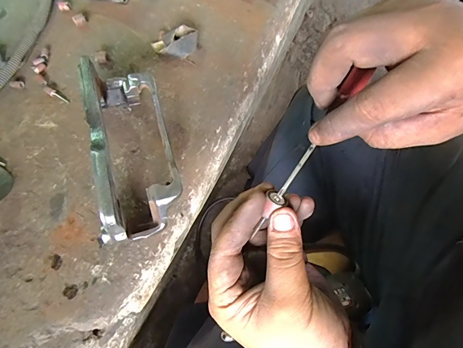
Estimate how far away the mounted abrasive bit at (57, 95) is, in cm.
39.3
